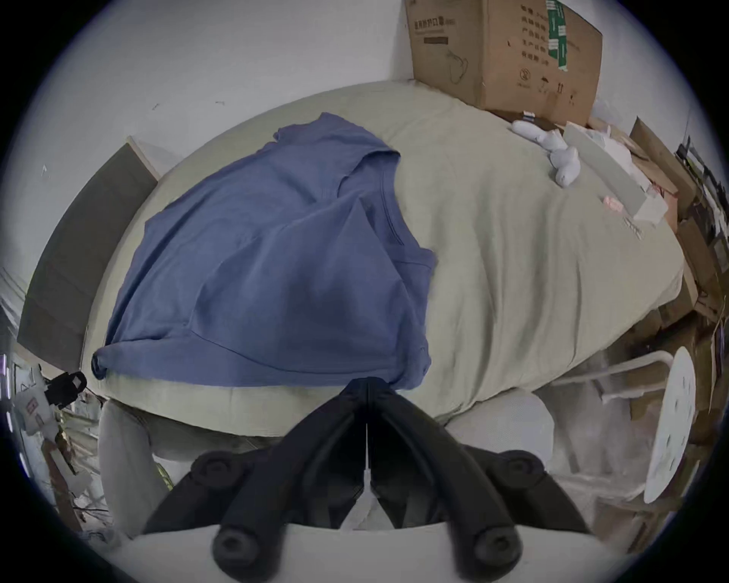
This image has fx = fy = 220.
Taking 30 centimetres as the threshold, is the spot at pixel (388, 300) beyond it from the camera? nope
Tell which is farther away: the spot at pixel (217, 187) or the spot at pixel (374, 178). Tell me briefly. Looks like the spot at pixel (217, 187).
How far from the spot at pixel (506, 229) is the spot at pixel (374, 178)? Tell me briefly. approx 17.3 centimetres
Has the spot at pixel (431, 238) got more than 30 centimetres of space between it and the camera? nope
